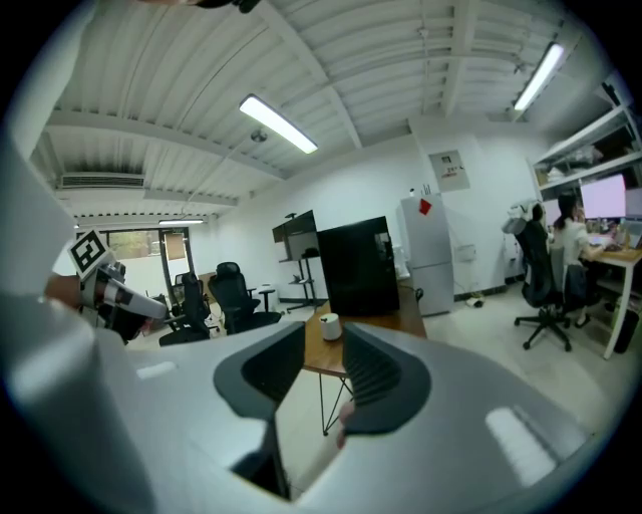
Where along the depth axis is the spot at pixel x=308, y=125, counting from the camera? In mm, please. Maybe 1806 millimeters.
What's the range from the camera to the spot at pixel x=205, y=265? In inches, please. 162.3 inches.
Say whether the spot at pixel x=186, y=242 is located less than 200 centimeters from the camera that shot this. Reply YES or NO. NO
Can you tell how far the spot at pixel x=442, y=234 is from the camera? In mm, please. Close to 1489 millimeters.
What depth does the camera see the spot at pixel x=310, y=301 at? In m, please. Maybe 2.882 meters.
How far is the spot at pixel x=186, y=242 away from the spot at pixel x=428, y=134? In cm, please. ~652.8 centimeters
